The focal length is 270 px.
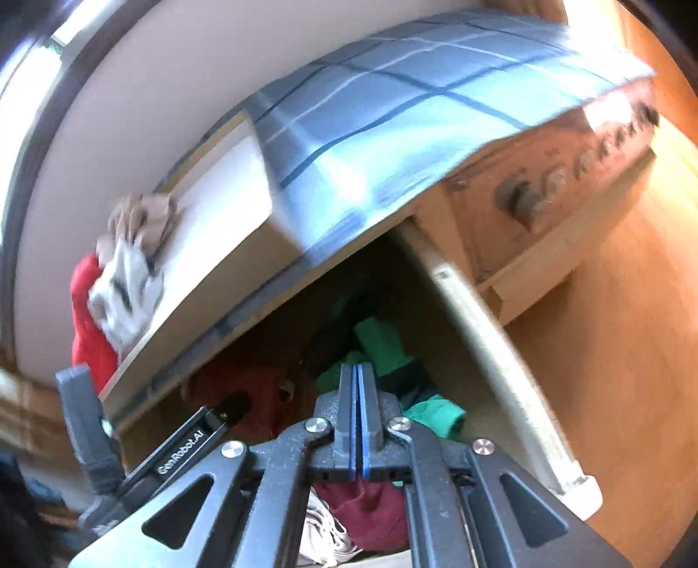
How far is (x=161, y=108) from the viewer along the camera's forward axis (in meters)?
0.25

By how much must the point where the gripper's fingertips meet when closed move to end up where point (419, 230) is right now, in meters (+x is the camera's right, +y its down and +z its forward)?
(0.035, -0.073, 0.004)

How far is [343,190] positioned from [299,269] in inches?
1.77

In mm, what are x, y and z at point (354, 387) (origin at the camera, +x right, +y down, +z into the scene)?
(1, 33, 96)

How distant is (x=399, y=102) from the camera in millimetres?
141

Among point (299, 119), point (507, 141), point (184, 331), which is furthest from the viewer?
point (299, 119)

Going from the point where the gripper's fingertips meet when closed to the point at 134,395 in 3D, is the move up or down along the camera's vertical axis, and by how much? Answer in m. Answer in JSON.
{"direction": "down", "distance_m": 0.040}

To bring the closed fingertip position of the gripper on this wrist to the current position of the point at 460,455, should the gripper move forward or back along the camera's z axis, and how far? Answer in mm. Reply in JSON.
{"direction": "back", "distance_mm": 67}

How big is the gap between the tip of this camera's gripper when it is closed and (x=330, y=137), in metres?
0.15

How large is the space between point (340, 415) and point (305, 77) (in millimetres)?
366

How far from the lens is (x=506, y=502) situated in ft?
0.13

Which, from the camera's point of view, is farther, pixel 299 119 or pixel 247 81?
pixel 247 81

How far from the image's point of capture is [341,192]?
124 mm

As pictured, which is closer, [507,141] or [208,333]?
[507,141]

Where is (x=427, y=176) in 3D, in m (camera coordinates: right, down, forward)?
(0.033, -0.054, 0.106)

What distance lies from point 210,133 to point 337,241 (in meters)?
0.35

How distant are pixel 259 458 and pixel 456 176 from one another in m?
0.14

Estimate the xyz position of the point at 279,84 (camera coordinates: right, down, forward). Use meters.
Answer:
(-0.102, -0.303, 0.278)

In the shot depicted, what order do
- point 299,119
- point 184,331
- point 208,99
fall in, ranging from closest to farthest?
point 184,331
point 299,119
point 208,99

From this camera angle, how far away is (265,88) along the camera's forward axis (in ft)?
0.97

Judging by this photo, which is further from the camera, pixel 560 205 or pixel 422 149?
pixel 560 205

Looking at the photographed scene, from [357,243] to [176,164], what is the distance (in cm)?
40.3

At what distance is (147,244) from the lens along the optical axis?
211 mm

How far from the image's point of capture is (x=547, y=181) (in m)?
0.13

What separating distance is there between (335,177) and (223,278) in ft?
0.25

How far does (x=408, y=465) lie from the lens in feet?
0.19

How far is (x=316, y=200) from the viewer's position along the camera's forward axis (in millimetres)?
130
